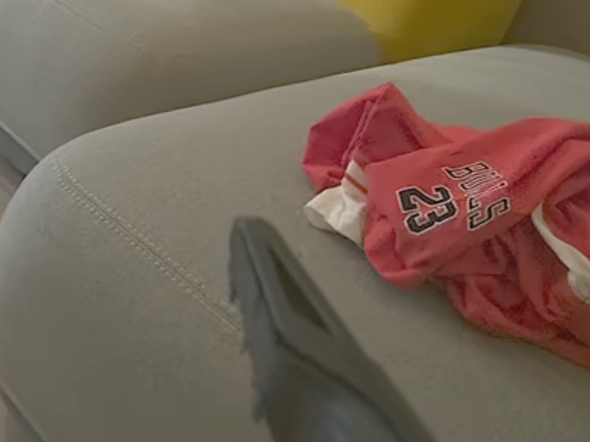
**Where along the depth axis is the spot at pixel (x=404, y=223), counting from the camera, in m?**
0.471 m

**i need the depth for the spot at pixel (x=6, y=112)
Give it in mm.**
970 mm

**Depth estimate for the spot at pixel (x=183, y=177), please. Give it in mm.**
548 mm

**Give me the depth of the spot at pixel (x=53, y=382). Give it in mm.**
546 mm

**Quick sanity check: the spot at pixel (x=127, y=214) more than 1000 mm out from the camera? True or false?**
False

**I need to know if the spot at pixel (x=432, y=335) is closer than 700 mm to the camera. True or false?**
True

